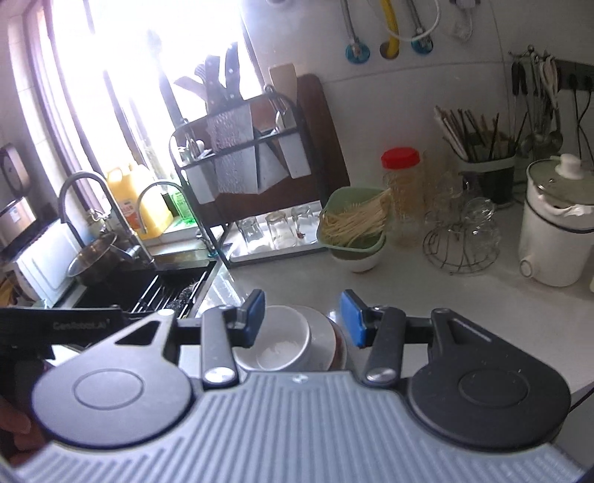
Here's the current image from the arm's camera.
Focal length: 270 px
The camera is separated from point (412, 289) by 477 millimetres.
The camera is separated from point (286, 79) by 498 millimetres.
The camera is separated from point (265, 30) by 535 millimetres.
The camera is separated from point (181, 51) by 650 millimetres.
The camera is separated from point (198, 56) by 652 millimetres.
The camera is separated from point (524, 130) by 499 millimetres.
